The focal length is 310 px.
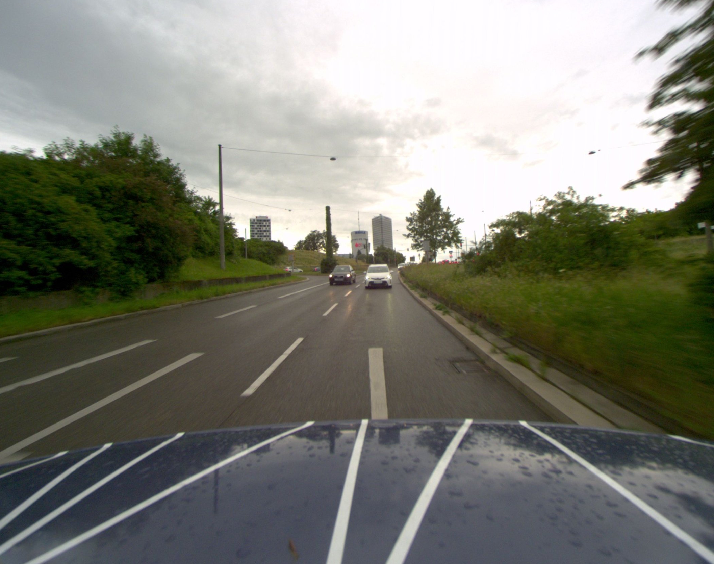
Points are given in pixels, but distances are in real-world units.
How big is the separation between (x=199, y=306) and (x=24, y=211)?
6.47m

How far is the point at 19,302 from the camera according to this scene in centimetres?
923

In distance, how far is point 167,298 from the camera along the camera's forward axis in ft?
46.8

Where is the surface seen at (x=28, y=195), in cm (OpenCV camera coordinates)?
(-1006, -264, 934)

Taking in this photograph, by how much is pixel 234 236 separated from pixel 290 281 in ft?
23.6

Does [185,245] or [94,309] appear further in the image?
[185,245]

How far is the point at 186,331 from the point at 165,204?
878 centimetres

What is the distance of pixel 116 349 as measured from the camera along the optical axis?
6.85 meters

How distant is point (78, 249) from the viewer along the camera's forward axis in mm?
10470

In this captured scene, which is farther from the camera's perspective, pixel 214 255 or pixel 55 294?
pixel 214 255

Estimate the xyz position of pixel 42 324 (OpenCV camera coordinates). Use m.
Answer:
(-8.25, 1.09, 8.18)

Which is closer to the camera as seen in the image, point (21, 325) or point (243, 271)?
point (21, 325)

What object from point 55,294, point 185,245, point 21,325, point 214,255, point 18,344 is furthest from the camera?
point 214,255

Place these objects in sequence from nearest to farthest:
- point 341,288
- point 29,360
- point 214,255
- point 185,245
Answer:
point 29,360, point 185,245, point 341,288, point 214,255

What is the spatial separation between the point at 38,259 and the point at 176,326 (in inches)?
181

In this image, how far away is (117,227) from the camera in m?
12.4

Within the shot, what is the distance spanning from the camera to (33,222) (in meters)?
9.30

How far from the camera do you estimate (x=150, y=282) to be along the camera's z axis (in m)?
16.0

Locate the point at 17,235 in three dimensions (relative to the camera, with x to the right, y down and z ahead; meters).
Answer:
(-10.08, -1.38, 9.11)

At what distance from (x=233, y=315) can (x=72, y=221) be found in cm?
596

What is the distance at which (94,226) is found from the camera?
39.0 feet

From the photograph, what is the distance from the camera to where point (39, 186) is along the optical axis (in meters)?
10.1

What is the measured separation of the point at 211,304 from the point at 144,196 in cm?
547
